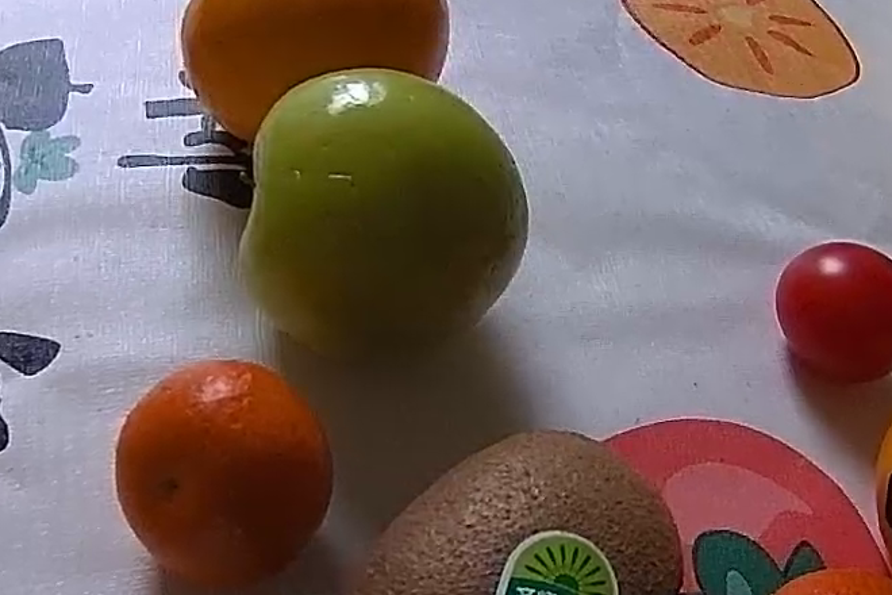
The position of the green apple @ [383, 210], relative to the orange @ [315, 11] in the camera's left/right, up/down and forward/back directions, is 1.9 cm to the right, 5.0 cm down and 2.9 cm back.
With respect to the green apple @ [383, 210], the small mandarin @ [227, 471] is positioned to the left in the frame.
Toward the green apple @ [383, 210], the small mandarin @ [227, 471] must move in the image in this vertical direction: up.
